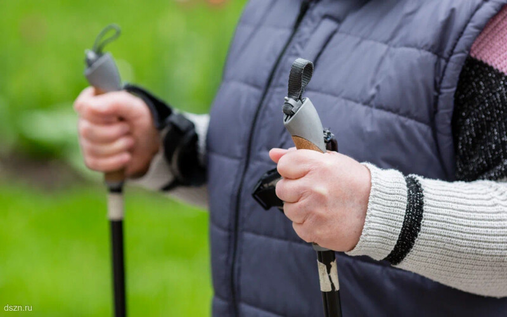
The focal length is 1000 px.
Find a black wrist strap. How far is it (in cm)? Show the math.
Pixel: (174, 139)
Edges: (131, 84), (198, 185)
Apparent size = √((198 − 131)² + (185 − 84)²) = 121 px
Real size ≈ 15.0 cm
Depth = focal length × real size ÷ apparent size = 1000 × 15.0 ÷ 121 = 124.0 cm
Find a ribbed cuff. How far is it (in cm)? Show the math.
Pixel: (382, 213)
Edges: (373, 258), (392, 169)
Apparent size = √((392 − 373)² + (258 − 169)²) = 91 px
Real size ≈ 8.3 cm
Depth = focal length × real size ÷ apparent size = 1000 × 8.3 ÷ 91 = 91.2 cm
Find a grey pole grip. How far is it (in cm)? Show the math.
Pixel: (104, 84)
Edges: (99, 54), (117, 187)
Apparent size = √((117 − 99)² + (187 − 54)²) = 134 px
Real size ≈ 16.2 cm
Depth = focal length × real size ÷ apparent size = 1000 × 16.2 ÷ 134 = 120.9 cm
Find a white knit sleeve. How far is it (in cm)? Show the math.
Pixel: (165, 175)
Edges: (165, 193), (207, 115)
Apparent size = √((207 − 165)² + (193 − 115)²) = 89 px
Real size ≈ 11.2 cm
Depth = focal length × real size ÷ apparent size = 1000 × 11.2 ÷ 89 = 125.8 cm
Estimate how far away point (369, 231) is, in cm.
90.5
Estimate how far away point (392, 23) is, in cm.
101.3
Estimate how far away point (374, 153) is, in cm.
99.3
